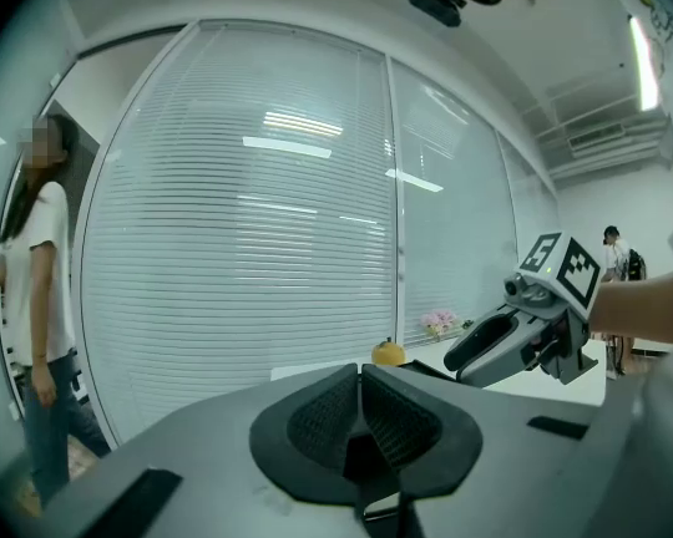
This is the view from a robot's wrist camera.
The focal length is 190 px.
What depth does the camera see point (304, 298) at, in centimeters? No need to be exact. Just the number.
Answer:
55
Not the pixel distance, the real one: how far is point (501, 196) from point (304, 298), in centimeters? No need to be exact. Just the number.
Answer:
145
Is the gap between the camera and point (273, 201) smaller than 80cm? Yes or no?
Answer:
yes
